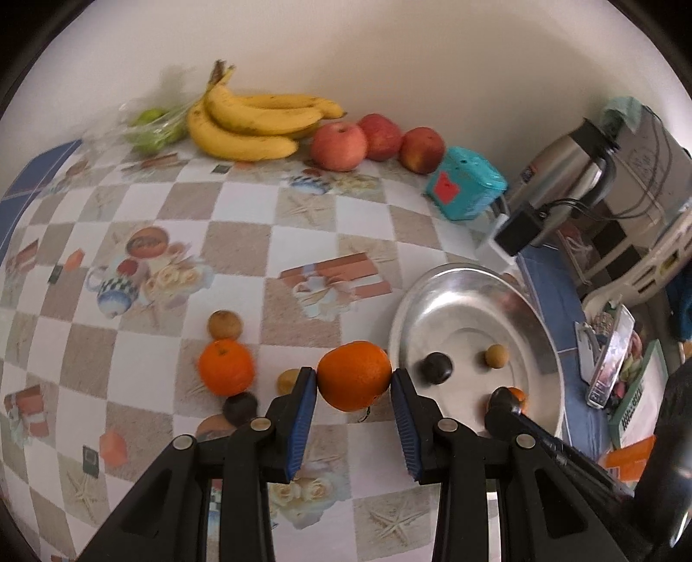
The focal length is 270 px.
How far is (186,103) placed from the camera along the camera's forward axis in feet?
0.911

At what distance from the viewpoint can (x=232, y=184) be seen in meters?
0.263

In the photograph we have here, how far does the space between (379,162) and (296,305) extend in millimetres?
280

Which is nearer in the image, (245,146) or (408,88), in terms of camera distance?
(245,146)

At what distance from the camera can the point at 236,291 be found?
21.2 centimetres

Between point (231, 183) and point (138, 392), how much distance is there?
23.9 cm

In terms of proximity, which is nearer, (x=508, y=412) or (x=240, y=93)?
(x=508, y=412)

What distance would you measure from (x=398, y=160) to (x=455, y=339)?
0.310 meters

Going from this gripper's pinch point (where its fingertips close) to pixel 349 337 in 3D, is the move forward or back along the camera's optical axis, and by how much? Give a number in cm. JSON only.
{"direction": "forward", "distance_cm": 9.2}

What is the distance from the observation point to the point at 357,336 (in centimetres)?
22.5

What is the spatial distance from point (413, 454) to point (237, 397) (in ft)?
0.431

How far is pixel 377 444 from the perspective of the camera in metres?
0.187

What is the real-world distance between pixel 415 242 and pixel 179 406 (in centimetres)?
28.8

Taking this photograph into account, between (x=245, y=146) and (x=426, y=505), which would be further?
(x=245, y=146)

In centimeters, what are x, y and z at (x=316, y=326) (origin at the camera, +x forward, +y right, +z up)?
(21.9, -2.8, -1.8)

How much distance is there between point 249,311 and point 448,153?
1.022ft

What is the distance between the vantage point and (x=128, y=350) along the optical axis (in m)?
0.159

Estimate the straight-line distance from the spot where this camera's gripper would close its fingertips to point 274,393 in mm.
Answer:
85

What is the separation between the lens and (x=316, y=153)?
296mm

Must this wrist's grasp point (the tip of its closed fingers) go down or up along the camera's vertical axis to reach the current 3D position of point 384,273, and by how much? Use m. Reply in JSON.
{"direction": "up", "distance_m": 0.065}

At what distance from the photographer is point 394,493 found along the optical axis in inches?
6.71

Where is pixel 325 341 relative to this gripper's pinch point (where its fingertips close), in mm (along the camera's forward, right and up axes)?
(85, -21, 4)

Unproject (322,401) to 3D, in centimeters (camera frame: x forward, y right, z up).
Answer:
(19.2, -2.1, -7.4)

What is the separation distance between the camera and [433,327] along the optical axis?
0.822 feet

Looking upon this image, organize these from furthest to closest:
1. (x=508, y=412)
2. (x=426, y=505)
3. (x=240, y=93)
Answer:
(x=240, y=93) → (x=426, y=505) → (x=508, y=412)

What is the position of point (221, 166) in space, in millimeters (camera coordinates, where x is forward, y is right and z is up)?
(273, -162, 174)

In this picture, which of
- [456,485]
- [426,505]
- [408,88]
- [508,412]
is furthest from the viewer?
[408,88]
